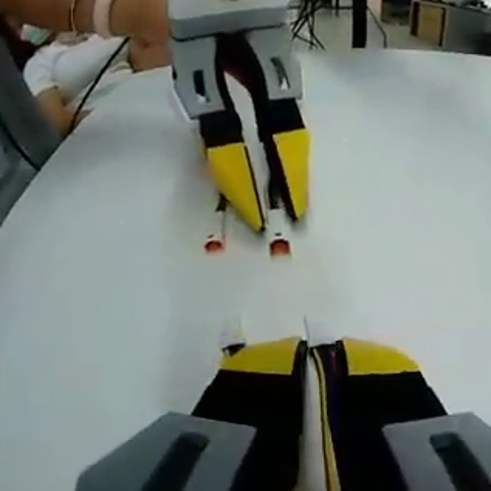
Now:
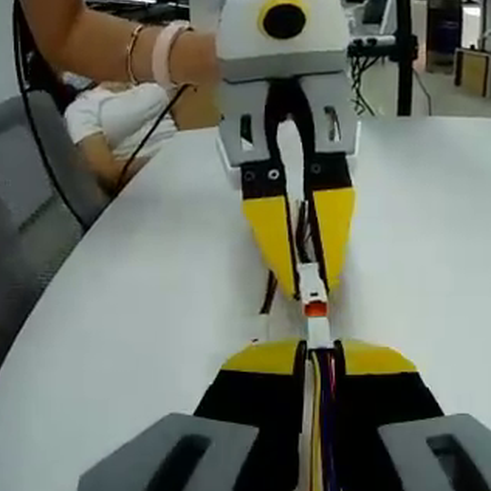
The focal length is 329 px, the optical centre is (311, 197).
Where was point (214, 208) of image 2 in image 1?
[166, 134]
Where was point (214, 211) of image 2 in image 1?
[166, 137]
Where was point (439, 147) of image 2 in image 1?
[395, 75]
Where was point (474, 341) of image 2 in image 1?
[447, 242]
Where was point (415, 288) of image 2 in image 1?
[379, 193]
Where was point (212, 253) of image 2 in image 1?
[165, 173]
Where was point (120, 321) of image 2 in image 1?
[71, 250]
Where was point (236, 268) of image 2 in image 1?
[189, 185]
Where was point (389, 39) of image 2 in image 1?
out of view
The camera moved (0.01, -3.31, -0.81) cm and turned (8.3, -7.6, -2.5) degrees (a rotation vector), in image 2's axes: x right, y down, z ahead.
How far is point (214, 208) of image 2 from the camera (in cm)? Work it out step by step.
In image 1: (166, 134)
Lens distortion: too large to triangulate
Estimated depth ≈ 32.3 cm
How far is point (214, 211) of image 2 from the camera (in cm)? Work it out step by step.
In image 1: (166, 137)
Lens distortion: too large to triangulate
Estimated depth ≈ 31.6 cm
